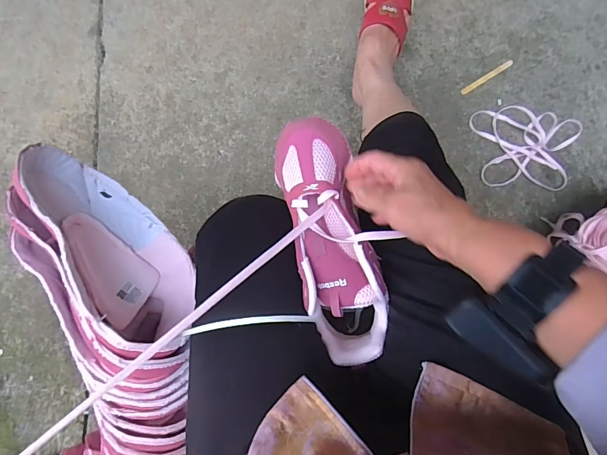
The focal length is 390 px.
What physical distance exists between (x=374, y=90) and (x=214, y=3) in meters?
0.46

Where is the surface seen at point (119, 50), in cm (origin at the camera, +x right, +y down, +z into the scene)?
(-40.6, -39.1, 86.4)

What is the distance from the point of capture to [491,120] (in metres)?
0.74

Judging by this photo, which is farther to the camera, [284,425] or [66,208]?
[66,208]

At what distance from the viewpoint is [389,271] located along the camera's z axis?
1.311 feet

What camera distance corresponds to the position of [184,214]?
80.4 cm

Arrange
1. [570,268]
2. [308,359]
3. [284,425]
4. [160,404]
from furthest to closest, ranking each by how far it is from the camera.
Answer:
[160,404], [308,359], [284,425], [570,268]

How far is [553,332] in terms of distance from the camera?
265 mm

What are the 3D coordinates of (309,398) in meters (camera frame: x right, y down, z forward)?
(0.005, 0.144, 0.330)

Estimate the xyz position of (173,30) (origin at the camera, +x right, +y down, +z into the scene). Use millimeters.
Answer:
(-282, -427, 851)

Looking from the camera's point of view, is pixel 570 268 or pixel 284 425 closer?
pixel 570 268

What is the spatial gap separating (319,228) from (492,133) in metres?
0.53

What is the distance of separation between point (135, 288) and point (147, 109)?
0.51 metres

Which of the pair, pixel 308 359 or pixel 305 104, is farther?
pixel 305 104

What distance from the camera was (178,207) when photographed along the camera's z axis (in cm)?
80.5

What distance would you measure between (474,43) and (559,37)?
15.8 cm

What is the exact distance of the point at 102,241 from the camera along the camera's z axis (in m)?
0.45

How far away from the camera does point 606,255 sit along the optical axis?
57.1 cm

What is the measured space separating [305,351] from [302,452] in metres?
0.12

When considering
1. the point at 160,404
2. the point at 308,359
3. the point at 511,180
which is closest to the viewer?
the point at 308,359

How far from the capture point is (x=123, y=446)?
50.2 centimetres

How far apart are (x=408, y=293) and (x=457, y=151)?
467mm

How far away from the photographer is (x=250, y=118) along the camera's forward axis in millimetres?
807
